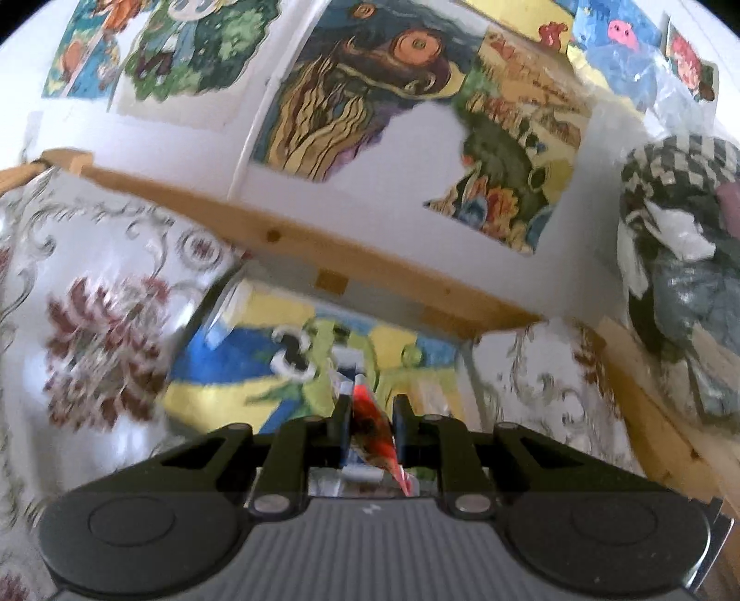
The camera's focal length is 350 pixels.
Operator: Which of pixel [236, 345] and pixel [634, 281] is the camera farther from?
Robot: pixel [634, 281]
Operator: Which of pixel [168, 356] and pixel [373, 133] is the camera farther from?
Robot: pixel [373, 133]
Operator: Which of pixel [251, 330] and pixel [427, 225] is the camera farther from?
Robot: pixel [427, 225]
Operator: In the actual world, pixel [427, 225] is how far from pixel [634, 281]?
Robot: 0.378 metres
